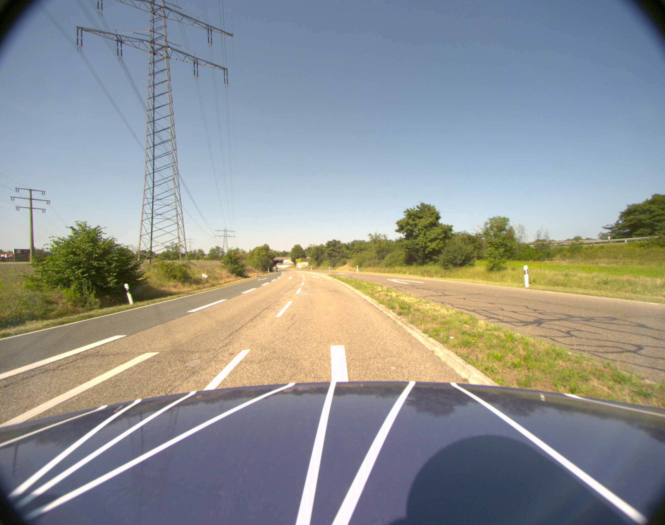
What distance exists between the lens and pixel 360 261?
4832 cm

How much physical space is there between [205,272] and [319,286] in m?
17.2

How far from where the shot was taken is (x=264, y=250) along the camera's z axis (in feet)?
235

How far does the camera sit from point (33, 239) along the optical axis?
159 feet

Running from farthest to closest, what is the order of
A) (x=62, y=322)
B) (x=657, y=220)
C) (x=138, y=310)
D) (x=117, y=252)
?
(x=657, y=220)
(x=117, y=252)
(x=138, y=310)
(x=62, y=322)

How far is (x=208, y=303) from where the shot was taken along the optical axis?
11.4m

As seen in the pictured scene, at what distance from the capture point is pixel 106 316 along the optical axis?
9.02 m

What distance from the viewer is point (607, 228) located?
69.7 meters

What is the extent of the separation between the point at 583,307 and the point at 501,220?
12.5 metres

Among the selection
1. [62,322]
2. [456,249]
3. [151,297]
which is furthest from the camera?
[456,249]

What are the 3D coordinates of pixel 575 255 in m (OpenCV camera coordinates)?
(38.82, -1.58, 37.56)

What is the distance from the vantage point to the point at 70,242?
1177 centimetres

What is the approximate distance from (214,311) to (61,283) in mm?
8307

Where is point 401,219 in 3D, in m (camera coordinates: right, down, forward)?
(8.83, -5.90, 30.51)

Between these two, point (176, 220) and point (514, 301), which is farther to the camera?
point (176, 220)

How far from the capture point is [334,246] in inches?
2725

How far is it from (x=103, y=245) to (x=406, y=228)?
27.1 metres

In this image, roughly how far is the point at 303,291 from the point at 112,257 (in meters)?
10.2

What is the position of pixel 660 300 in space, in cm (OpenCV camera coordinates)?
(1226, 131, 877)

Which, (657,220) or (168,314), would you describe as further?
(657,220)

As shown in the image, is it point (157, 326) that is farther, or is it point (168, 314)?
point (168, 314)

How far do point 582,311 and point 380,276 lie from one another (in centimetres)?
2008

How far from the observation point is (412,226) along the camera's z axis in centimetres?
2912
